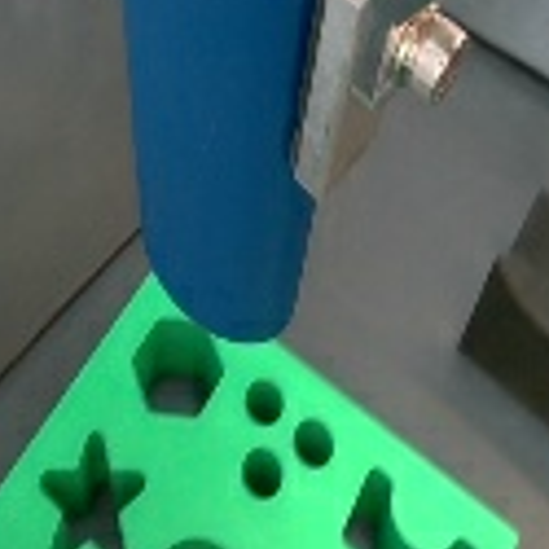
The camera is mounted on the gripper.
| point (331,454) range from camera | 40.1 centimeters |
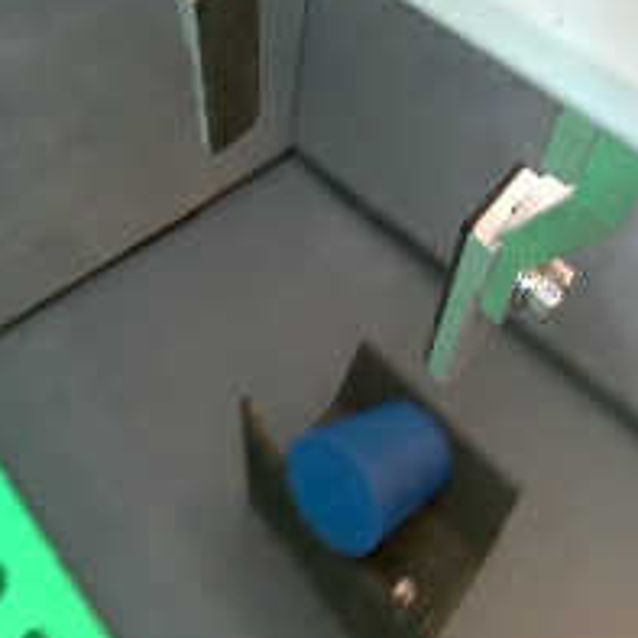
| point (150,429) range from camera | 34.2 centimeters |
